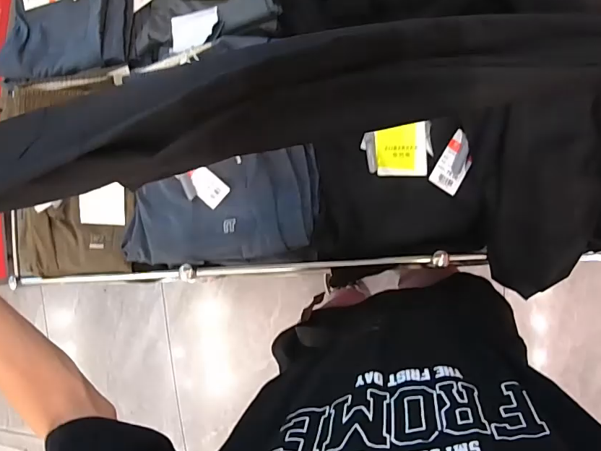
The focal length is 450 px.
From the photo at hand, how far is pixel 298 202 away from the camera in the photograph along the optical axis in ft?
2.110

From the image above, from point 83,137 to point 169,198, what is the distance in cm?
32.1

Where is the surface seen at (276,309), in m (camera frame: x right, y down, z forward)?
(-0.077, 0.275, 1.444)

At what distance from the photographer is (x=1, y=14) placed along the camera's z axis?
138.0 centimetres

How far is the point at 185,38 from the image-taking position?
629 millimetres

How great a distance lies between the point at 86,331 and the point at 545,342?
5.521 ft

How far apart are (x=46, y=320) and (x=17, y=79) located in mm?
1259

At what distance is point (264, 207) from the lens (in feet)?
2.128

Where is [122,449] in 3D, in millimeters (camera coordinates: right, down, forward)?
(-156, 196, 333)

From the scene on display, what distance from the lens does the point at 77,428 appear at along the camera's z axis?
317mm

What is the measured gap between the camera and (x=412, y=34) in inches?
12.81

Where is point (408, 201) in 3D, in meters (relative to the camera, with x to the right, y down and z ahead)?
(0.160, -0.037, 0.646)

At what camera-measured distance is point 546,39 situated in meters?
0.318

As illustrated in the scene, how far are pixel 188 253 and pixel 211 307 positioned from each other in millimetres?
853

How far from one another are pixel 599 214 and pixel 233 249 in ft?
1.726

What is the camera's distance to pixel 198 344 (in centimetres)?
147.4

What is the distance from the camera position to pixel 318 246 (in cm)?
64.7
